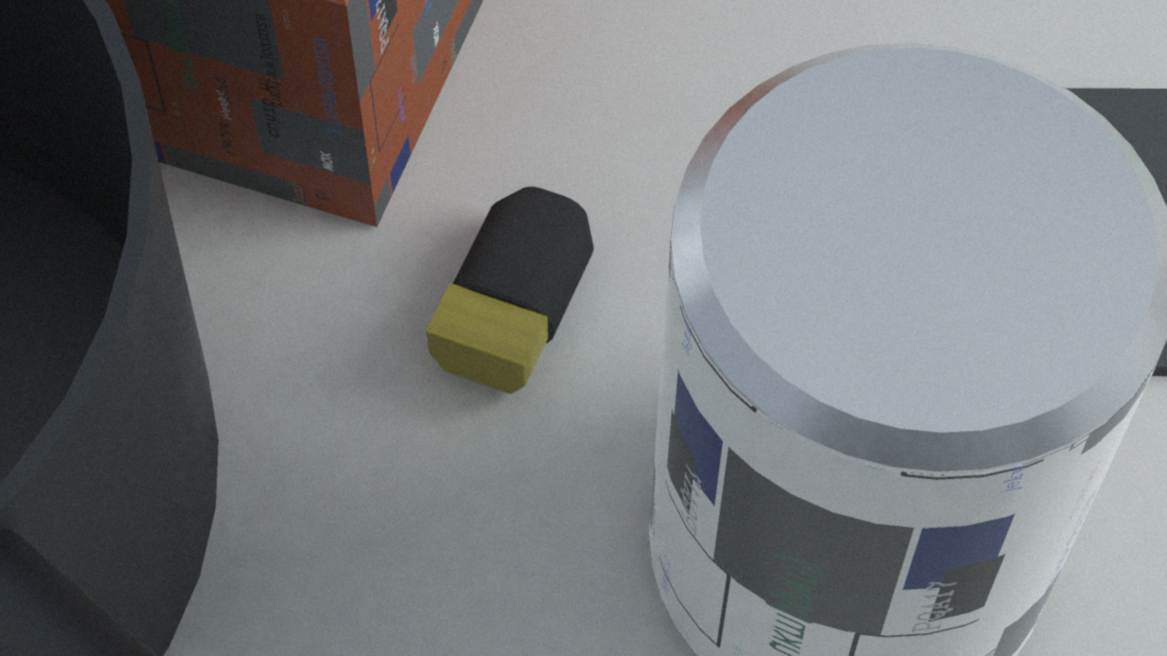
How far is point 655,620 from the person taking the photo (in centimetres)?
40.8

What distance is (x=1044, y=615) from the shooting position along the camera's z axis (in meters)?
0.409

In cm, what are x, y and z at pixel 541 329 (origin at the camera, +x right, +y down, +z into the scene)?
(-0.8, 0.0, 42.2)

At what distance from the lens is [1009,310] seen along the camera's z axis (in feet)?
1.030

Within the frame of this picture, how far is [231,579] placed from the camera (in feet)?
1.351

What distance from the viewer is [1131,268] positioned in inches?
12.50

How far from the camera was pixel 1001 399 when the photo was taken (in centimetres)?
30.7

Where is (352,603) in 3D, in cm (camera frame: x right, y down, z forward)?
(-4.3, 5.1, 41.0)

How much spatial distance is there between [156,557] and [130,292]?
6.6 centimetres

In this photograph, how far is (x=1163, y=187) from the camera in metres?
0.452

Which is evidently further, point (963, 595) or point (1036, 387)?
point (963, 595)

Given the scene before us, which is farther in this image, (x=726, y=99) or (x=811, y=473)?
(x=726, y=99)

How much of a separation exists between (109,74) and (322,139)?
0.066 metres

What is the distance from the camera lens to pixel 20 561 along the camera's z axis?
311 mm

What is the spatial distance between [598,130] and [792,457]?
0.163m

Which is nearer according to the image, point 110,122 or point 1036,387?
point 1036,387

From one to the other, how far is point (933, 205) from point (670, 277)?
4.0 centimetres
